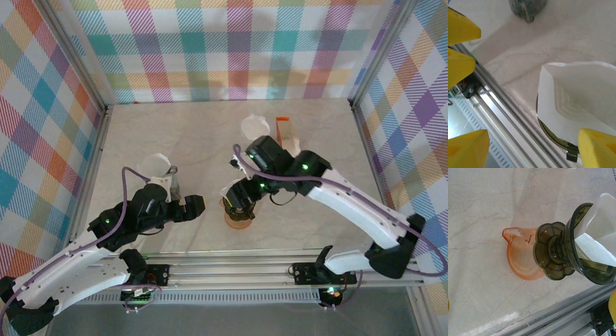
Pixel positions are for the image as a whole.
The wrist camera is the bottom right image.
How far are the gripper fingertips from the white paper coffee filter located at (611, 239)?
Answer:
about 17.0 centimeters
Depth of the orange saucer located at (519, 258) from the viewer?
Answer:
about 31.0 centimeters
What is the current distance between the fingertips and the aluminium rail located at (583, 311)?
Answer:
about 37.5 centimeters
